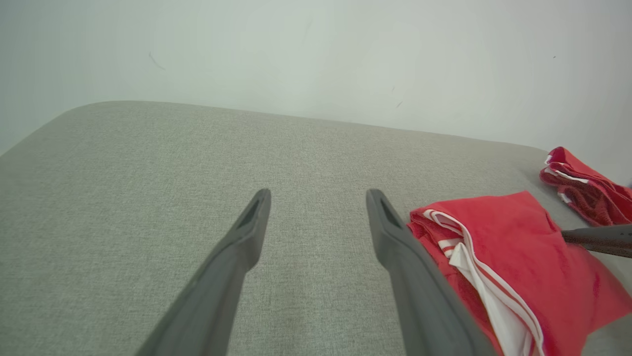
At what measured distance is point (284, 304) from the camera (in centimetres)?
17.8

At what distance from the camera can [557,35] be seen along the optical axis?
552 millimetres

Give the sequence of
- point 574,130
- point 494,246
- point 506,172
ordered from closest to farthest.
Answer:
point 494,246 → point 506,172 → point 574,130

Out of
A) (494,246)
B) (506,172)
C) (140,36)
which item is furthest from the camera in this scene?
(140,36)

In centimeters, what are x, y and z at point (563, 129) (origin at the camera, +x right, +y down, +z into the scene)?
(79.1, -13.3, 72.7)

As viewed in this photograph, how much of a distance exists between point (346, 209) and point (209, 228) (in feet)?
0.441

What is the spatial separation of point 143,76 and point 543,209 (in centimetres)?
72.5

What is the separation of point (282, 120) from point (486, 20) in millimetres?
517

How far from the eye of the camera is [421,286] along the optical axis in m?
0.063

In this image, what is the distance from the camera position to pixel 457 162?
15.46 inches

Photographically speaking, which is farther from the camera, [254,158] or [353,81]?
[353,81]

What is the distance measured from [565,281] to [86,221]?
42.4 centimetres

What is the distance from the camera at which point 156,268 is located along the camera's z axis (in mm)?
181

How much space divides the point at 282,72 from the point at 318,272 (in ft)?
1.518

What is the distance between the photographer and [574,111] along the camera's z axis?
0.690 meters

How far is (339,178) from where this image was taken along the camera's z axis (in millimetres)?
294

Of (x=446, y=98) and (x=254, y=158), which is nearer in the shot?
(x=254, y=158)

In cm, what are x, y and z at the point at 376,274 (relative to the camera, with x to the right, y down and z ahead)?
(5.4, 8.9, 20.8)

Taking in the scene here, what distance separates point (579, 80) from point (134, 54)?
112.4cm

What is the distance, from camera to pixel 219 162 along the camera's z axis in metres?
0.283

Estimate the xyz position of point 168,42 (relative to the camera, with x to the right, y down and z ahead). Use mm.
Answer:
(-294, -261, 478)

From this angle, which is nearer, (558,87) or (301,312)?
(301,312)

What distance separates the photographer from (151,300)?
0.165 meters
